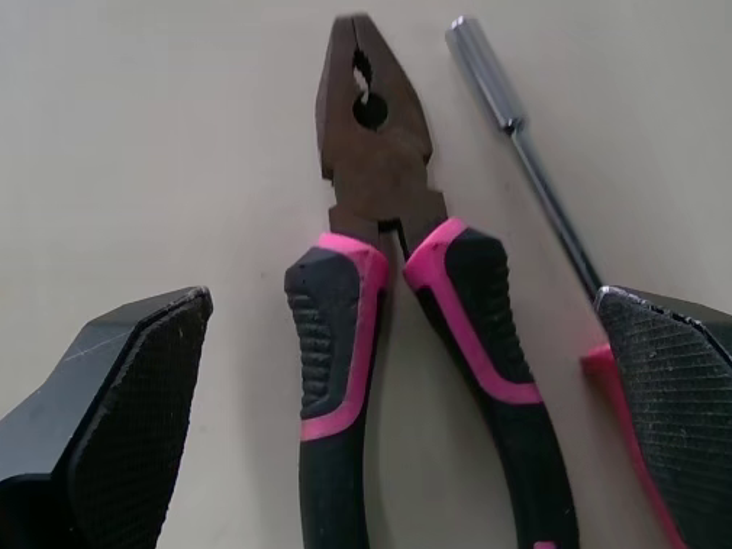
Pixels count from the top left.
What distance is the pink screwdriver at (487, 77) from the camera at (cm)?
I'd say 14.9 centimeters.
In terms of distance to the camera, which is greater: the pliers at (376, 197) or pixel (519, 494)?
It's the pliers at (376, 197).
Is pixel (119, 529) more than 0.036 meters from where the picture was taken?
Yes.
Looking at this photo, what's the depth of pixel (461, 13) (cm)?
15.5 centimeters from the camera.
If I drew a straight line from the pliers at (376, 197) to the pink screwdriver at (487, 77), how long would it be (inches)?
About 1.9 inches, straight-line.
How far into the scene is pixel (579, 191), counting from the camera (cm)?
Roughly 14.5 centimeters.
